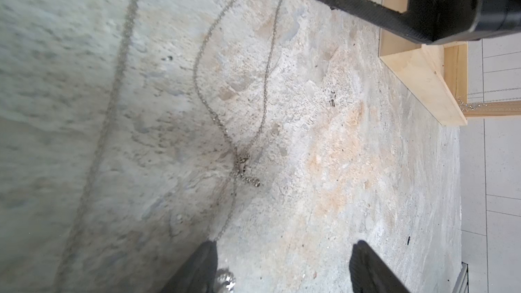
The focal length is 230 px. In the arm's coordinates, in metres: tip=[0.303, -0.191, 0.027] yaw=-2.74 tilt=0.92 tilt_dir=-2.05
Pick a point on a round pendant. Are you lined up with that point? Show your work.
Round pendant: at (223, 285)
Spot straight below the gripper: (248, 231)
Offset right in the image: about -0.014 m
Offset up in the image: about -0.017 m
Image right, in the arm's axes = (cos(yaw), sin(yaw)) = (cos(-2.74), sin(-2.74)) = (-0.920, -0.391)
Image up, in the arm's axes = (-sin(yaw), cos(yaw)) = (0.391, -0.920)
Move = offset right * image right + offset up * image up = -0.014 * (-0.920, -0.391) + (-0.017) * (0.391, -0.920) = (0.006, 0.021) m
Goal = tip + move = (0.303, -0.191) + (0.006, 0.021) = (0.309, -0.170) m
Length of the move = sqrt(0.006^2 + 0.021^2) = 0.022 m
Lined up (within 0.02 m)? 0.022 >= 0.02, so no
